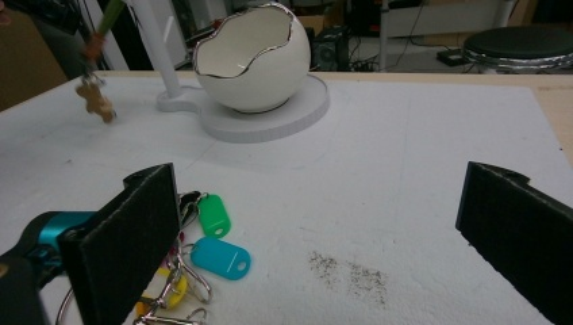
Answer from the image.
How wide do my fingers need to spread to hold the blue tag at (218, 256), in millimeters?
20 mm

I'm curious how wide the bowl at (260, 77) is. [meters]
0.122 m

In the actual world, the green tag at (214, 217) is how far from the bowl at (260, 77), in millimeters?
145 mm

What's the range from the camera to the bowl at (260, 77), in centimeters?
29.3 cm

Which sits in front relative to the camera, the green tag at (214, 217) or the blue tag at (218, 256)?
The blue tag

